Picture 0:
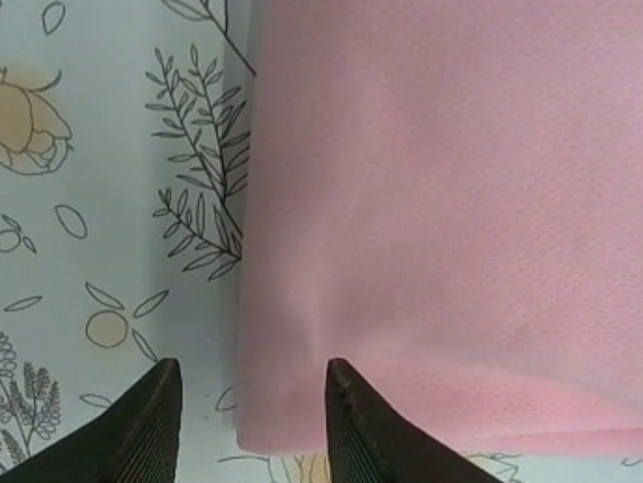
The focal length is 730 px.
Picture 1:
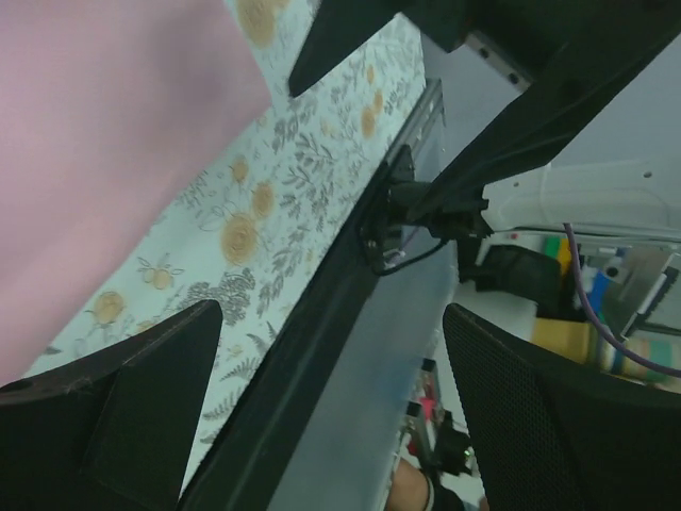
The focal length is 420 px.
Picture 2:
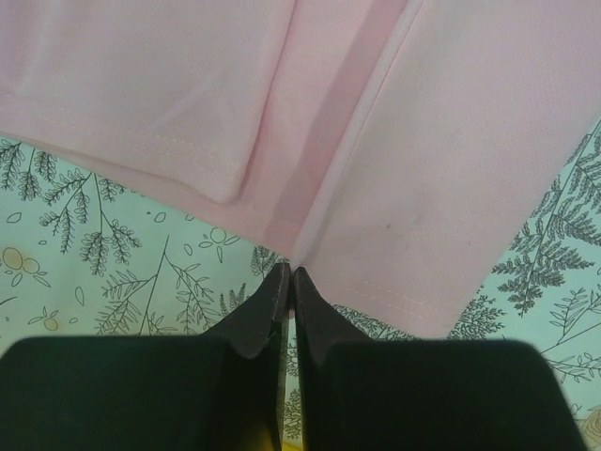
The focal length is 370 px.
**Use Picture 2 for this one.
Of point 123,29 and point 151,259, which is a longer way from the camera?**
That's point 151,259.

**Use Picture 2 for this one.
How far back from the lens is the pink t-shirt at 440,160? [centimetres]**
Looks like 15.6 cm.

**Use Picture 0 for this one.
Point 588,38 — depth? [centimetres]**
The depth is 14.7 cm.

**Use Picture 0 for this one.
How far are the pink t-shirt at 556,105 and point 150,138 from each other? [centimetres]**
Roughly 8.1 cm.

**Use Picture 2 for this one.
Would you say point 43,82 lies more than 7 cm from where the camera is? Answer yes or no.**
Yes

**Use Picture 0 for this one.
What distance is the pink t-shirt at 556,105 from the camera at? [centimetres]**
I'd say 15.1 cm.

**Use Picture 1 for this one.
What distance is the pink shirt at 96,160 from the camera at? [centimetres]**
22.1 cm, roughly.

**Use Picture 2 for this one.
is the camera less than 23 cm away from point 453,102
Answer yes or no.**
Yes

